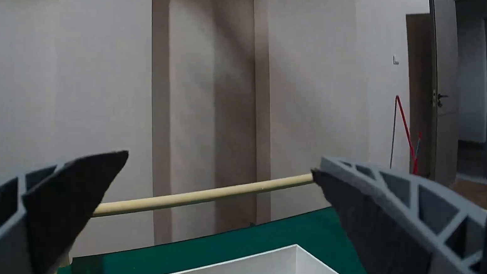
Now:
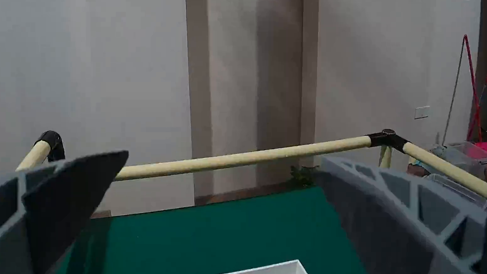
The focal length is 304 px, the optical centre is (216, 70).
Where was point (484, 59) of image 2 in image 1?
[416, 116]
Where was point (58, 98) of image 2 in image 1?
[16, 156]
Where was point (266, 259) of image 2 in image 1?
out of view
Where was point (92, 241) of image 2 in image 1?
out of view
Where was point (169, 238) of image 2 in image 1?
[163, 267]
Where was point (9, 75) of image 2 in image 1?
out of view
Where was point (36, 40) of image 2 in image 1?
out of view
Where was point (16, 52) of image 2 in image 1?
out of view
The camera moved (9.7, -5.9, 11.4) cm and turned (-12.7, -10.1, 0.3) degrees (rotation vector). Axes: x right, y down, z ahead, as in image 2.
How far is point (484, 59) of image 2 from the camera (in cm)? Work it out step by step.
Same point in image 1: (416, 116)
Lens distortion: too large to triangulate
Estimated depth ≈ 256.4 cm
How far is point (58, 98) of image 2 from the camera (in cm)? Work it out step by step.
Same point in image 1: (16, 156)
Lens distortion: too large to triangulate
Estimated depth ≈ 170.0 cm
